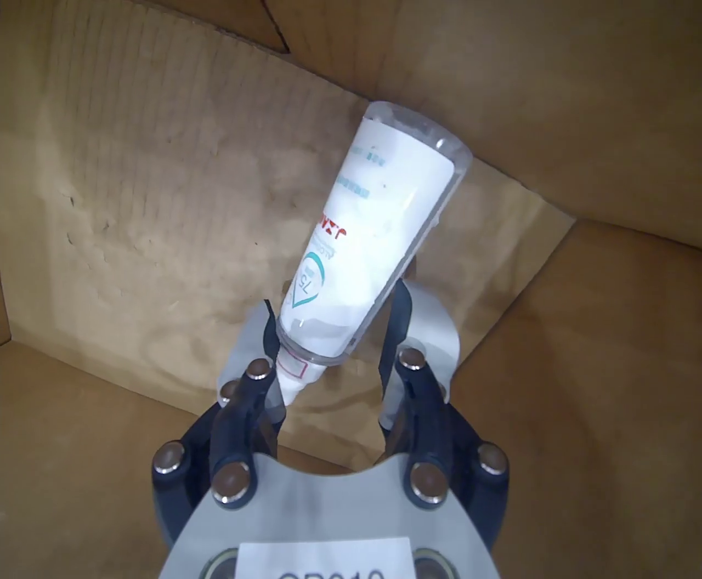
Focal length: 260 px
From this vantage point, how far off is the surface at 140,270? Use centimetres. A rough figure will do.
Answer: 14cm
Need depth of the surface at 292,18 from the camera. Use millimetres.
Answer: 67mm
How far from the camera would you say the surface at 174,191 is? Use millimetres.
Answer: 125mm
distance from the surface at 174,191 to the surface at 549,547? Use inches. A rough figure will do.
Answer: 8in
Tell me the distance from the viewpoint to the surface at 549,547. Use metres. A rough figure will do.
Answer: 0.07m
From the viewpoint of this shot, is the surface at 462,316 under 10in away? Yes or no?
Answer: yes
